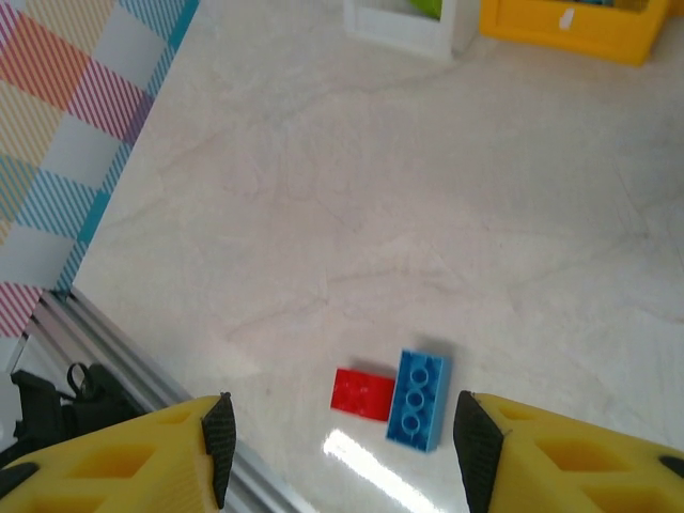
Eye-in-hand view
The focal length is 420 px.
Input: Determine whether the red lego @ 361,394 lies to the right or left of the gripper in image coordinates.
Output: right
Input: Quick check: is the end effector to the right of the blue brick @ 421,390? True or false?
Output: False.
